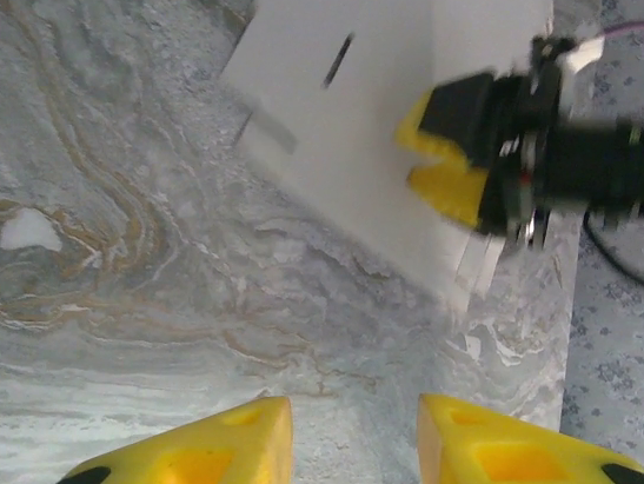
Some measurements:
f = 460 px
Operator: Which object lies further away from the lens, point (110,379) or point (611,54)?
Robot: Point (611,54) is the more distant one.
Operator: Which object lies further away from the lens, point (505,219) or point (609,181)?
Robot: Point (505,219) is the more distant one.
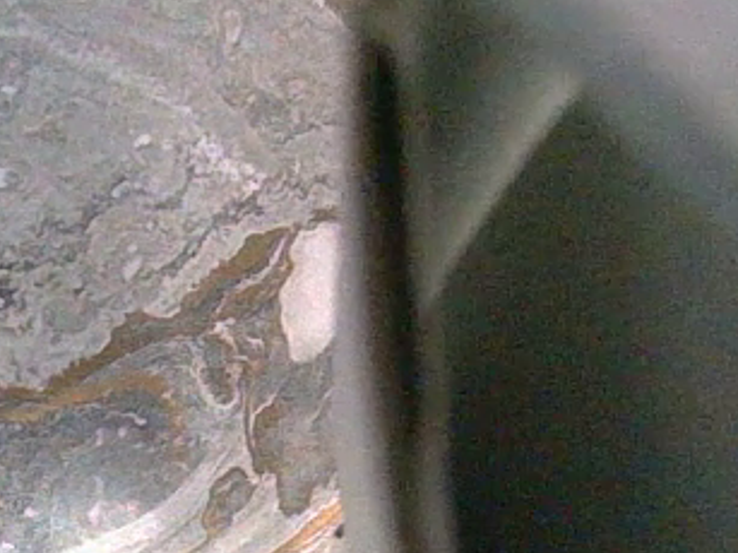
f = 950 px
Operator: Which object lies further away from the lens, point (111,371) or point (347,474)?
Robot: Point (347,474) is the more distant one.
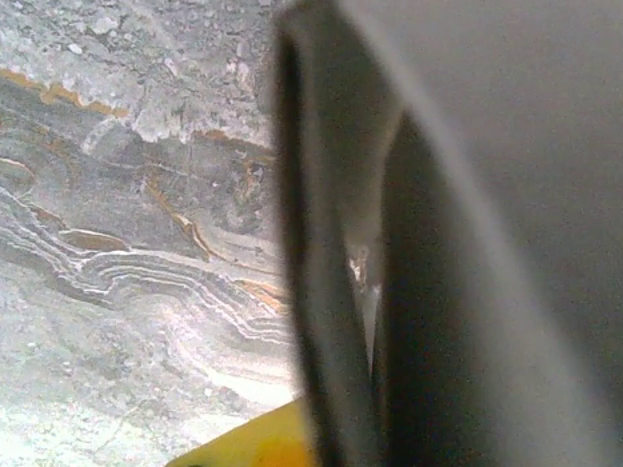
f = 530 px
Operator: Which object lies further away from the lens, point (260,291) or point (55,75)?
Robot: Point (260,291) is the more distant one.
